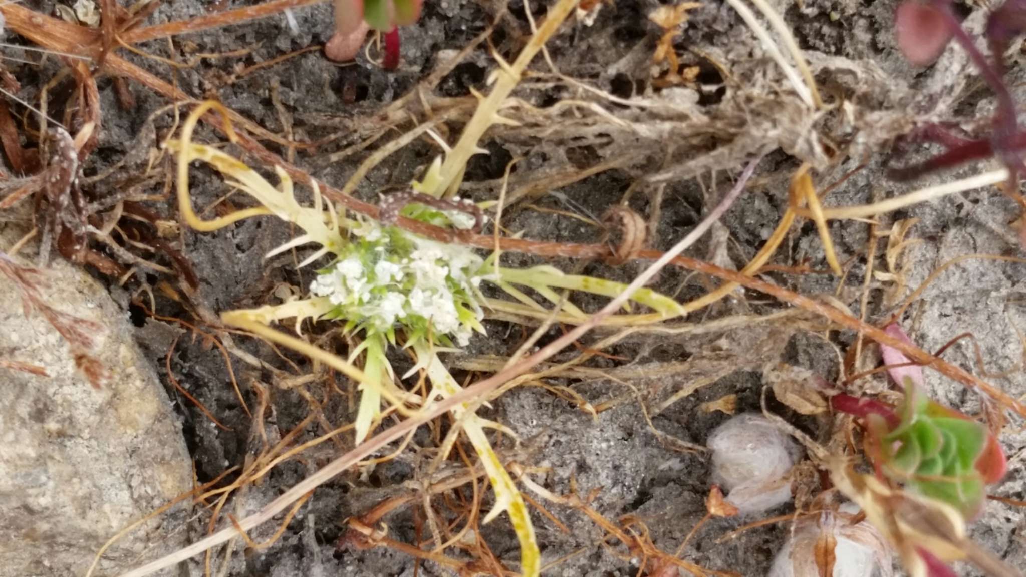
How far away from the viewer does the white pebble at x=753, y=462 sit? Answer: 10.4 cm
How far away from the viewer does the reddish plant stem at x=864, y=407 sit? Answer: 9.8 cm
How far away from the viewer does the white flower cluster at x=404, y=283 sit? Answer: 9.4 cm
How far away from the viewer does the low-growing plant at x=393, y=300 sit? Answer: 9.4 cm
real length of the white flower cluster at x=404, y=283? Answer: 1.4 cm
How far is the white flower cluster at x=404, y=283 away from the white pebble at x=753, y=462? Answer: 3.9 cm
